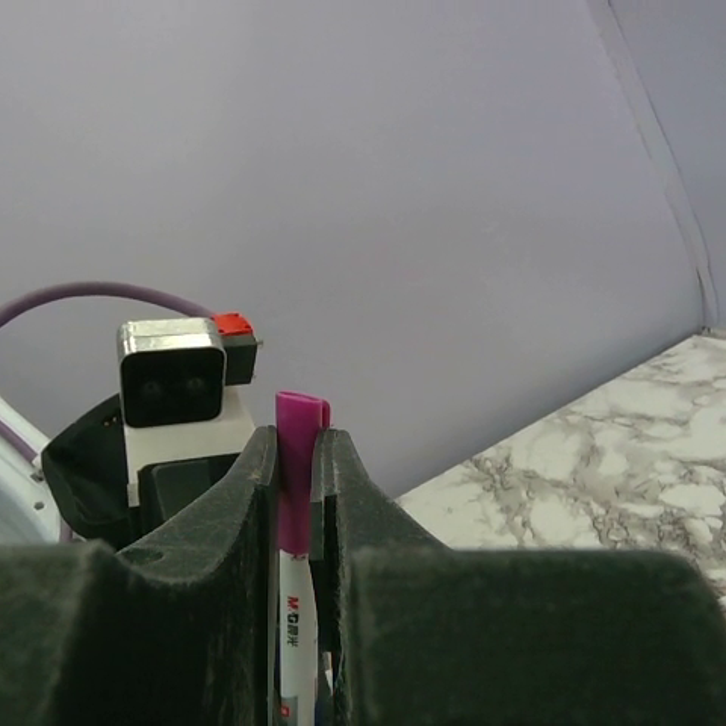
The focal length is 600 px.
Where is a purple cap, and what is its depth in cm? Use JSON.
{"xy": [301, 415], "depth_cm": 14.3}
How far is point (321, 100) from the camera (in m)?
0.690
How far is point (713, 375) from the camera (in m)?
0.697
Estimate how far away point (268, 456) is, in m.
0.121
